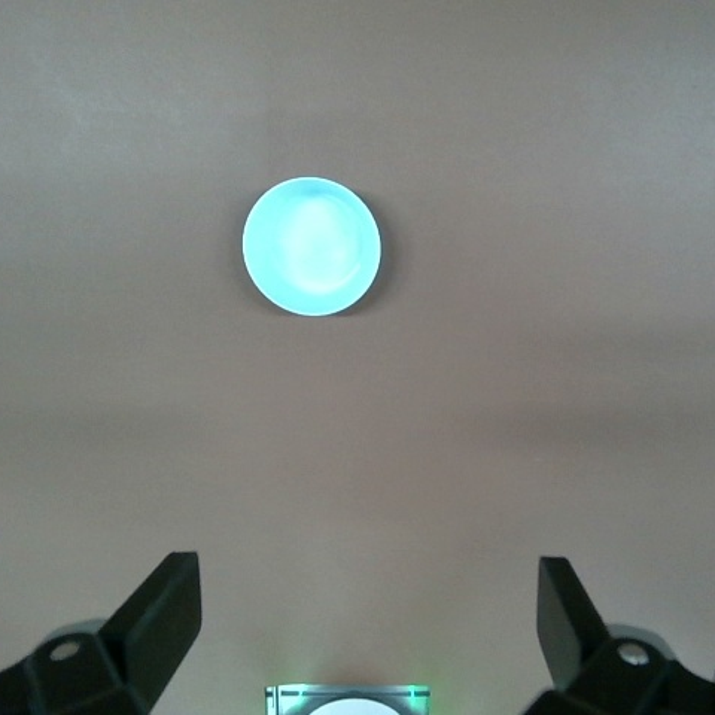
Prompt: In order to align with the blue bowl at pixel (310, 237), should the arm translate left or right?
Response: Left.

Prompt: distance from camera to the blue bowl, in inches?
Response: 21.2 in.

Prompt: Homework: given the wrist camera view, must the robot's hand move up or down to point directly at the blue bowl?
Response: Up.

